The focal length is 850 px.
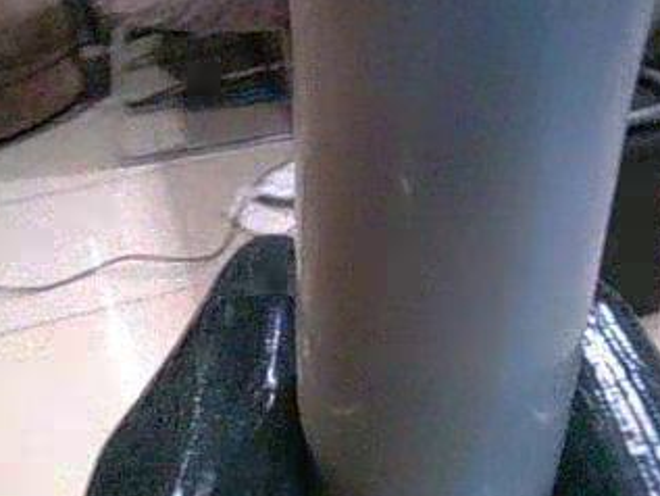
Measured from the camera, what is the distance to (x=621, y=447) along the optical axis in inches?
2.42

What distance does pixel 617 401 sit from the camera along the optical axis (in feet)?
0.211

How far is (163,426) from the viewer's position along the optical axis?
6.2 cm

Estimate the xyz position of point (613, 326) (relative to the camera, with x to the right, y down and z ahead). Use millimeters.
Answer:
(23, 6, 70)

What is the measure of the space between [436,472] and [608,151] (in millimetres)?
25

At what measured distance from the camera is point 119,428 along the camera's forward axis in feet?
0.213

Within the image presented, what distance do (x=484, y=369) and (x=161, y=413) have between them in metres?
0.024

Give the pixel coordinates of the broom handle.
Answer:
(457, 174)

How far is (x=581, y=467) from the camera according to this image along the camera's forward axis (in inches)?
2.46

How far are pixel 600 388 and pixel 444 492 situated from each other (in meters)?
0.015

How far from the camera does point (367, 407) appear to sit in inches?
2.31

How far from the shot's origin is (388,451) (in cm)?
6.0

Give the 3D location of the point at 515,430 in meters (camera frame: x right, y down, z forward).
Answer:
(0.013, 0.012, 0.059)

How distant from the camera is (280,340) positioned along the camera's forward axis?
6.7 cm
